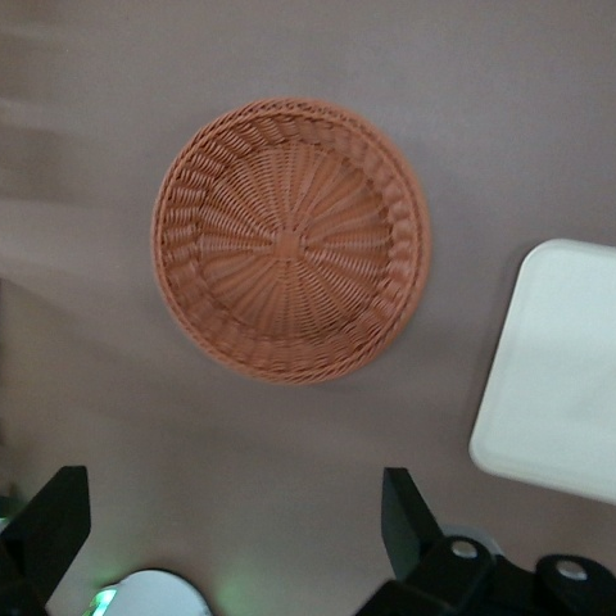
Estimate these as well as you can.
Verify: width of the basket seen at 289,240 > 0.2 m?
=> yes
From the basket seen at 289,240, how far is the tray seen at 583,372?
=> 0.347 m
